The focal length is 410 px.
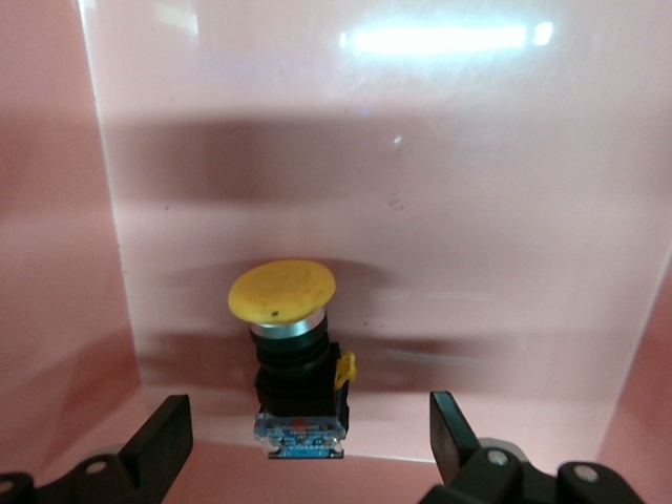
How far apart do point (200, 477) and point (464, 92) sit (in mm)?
199

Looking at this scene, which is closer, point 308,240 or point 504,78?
point 504,78

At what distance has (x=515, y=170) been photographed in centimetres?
14.3

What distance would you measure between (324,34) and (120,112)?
0.261 feet

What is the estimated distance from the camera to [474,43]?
5.11 inches

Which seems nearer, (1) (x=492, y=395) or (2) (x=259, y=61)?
(2) (x=259, y=61)

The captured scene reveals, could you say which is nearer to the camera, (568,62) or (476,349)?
(568,62)

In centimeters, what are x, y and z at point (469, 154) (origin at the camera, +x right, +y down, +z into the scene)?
(4.6, -3.5, 14.3)

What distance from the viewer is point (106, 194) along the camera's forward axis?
0.158 m

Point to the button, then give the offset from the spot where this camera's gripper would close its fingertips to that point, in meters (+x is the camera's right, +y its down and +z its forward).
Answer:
[290, 352], offset (-0.006, -0.025, -0.019)

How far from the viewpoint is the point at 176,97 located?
0.144 meters

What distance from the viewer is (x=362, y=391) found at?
0.606 ft

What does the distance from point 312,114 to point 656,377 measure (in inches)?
6.46

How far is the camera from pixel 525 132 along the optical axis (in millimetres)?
138

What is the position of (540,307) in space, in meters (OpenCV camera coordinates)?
(0.081, 0.021, 0.162)

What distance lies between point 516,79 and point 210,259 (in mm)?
131

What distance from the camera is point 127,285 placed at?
0.175m

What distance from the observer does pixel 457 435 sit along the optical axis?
118 millimetres
